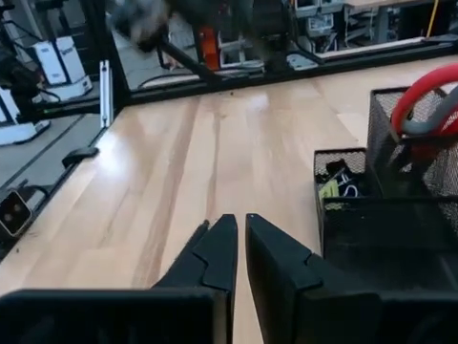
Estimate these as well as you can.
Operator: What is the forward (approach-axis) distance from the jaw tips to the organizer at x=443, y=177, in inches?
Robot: around 4.3 in
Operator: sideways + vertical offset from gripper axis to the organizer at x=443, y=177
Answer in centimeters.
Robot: right: 15.8 cm, down: 2.4 cm
